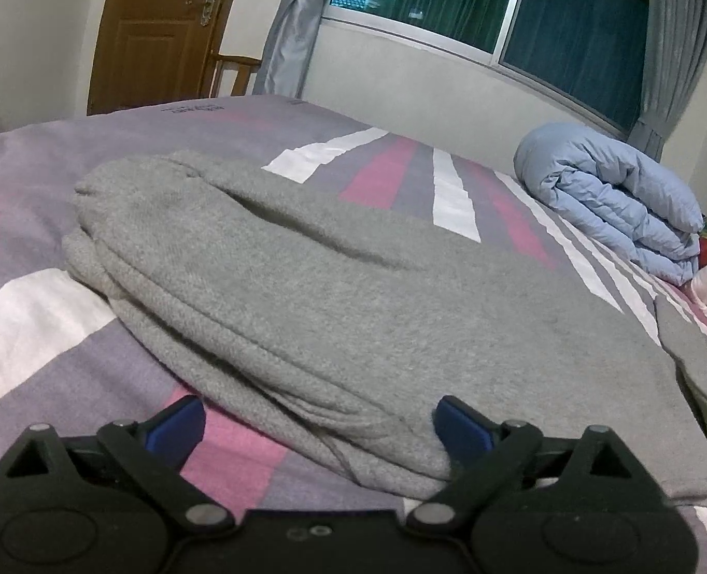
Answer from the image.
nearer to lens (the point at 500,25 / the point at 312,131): point at 312,131
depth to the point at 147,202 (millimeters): 165
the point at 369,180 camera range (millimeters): 483
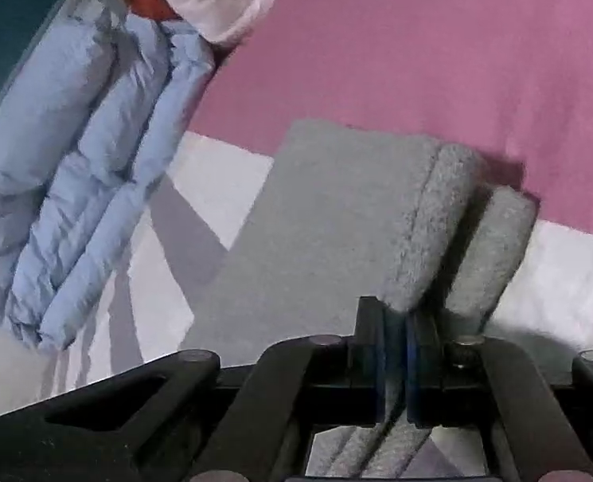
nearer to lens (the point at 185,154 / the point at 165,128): point at 185,154
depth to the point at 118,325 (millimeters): 543
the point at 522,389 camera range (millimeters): 79
